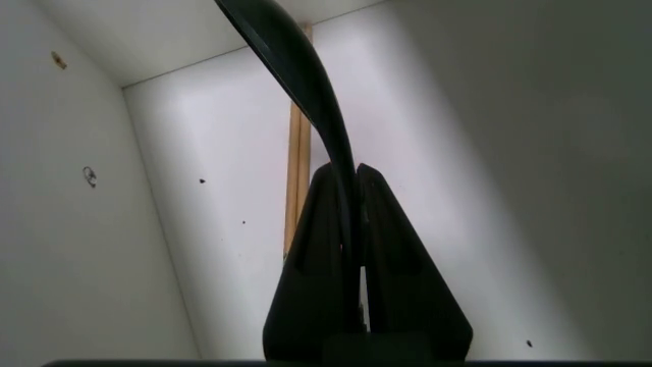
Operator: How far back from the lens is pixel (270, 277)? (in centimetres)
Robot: 19.1 cm
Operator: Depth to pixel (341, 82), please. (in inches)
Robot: 8.4 in
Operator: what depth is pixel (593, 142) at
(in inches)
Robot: 7.8 in
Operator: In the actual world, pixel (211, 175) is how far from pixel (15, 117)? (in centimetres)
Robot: 9.5 cm
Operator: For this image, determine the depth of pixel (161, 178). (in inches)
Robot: 8.3 in
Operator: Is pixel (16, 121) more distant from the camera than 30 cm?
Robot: No
